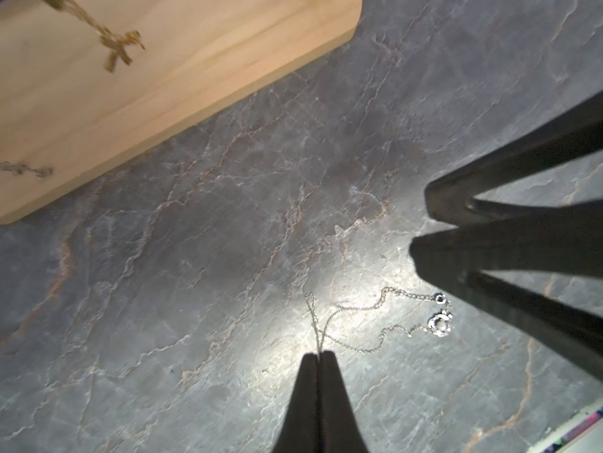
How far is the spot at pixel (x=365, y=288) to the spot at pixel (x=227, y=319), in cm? I'd say 8.9 cm.
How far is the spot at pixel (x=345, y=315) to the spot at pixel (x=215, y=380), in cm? I'd say 9.0 cm.
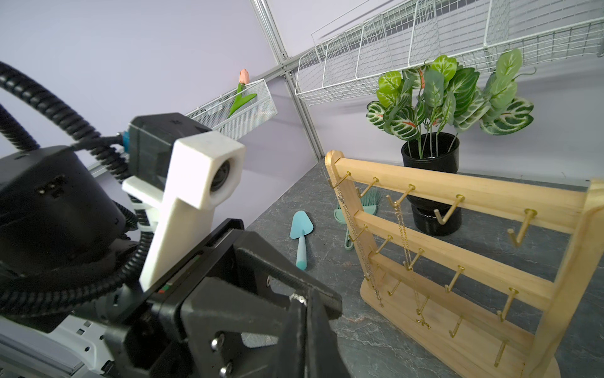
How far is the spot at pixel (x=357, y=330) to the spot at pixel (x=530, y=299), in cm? I'd say 26.1 cm.
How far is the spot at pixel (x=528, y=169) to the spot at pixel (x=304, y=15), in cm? I'd say 69.0 cm.
